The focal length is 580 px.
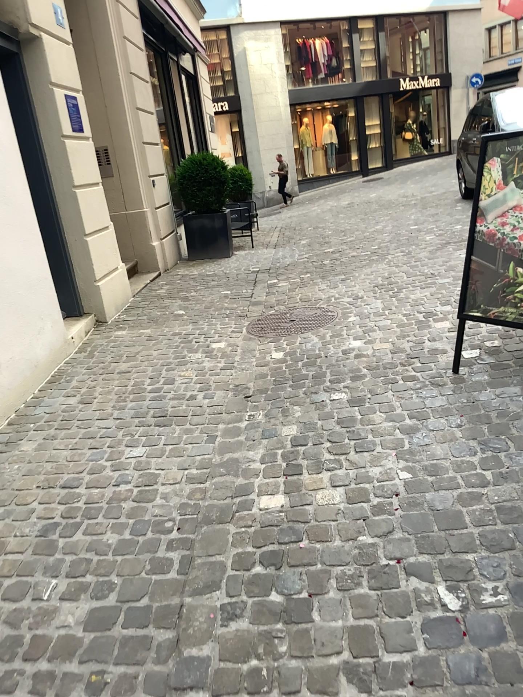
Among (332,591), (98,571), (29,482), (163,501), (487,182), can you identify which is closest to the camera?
(332,591)

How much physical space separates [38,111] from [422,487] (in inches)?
147

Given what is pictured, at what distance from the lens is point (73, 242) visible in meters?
4.61

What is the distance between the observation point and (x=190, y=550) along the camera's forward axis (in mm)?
2047

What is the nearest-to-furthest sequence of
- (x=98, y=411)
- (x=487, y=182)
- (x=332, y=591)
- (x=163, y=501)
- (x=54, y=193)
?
(x=332, y=591), (x=163, y=501), (x=487, y=182), (x=98, y=411), (x=54, y=193)

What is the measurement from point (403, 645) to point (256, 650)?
16.1 inches

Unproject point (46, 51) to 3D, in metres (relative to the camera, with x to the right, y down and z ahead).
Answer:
(-1.58, -2.14, 4.28)

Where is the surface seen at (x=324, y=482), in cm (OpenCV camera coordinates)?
(25, 55, 227)

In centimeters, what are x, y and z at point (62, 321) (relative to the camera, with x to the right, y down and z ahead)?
(-149, -15, 437)

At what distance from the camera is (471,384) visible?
2.76 m

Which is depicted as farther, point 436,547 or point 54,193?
point 54,193

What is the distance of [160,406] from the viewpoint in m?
3.15

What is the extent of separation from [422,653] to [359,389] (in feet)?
5.00

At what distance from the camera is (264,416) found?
9.43 ft

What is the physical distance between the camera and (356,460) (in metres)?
2.36

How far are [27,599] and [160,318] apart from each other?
2.99 m

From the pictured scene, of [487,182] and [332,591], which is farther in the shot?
[487,182]

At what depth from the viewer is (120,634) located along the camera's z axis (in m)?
1.75

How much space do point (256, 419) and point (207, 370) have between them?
0.79 meters

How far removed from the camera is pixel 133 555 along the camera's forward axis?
206 cm

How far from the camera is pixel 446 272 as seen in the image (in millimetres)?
4672

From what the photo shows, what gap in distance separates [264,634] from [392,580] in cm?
42

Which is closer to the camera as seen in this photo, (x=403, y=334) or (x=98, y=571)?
(x=98, y=571)
